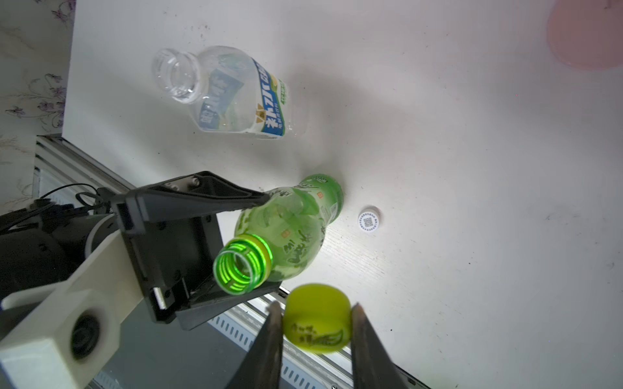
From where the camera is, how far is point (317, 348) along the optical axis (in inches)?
3.20

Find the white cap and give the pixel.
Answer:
[369, 222]

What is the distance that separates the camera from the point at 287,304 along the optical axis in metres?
0.089

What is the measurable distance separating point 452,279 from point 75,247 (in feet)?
1.319

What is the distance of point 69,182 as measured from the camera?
1.537ft

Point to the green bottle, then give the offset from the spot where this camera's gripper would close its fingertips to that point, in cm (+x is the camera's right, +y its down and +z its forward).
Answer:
(287, 233), offset (-1.8, -2.6, 5.1)

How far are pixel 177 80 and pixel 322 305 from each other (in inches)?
6.32

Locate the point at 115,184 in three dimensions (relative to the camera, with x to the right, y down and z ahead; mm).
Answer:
(-400, -17, 438)

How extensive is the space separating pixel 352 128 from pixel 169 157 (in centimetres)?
33.2

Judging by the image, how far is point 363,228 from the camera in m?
0.309

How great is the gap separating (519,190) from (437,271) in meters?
0.134

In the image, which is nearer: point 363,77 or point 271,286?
point 271,286

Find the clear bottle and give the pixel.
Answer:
(230,97)

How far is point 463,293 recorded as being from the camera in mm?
293

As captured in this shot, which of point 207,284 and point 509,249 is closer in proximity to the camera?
point 207,284

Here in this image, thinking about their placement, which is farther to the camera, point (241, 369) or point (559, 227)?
point (559, 227)

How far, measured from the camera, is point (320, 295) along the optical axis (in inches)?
3.44

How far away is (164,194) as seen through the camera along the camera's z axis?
147mm

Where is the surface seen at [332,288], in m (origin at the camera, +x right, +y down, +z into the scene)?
(0.008, 0.037, 0.092)

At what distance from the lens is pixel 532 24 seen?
234mm
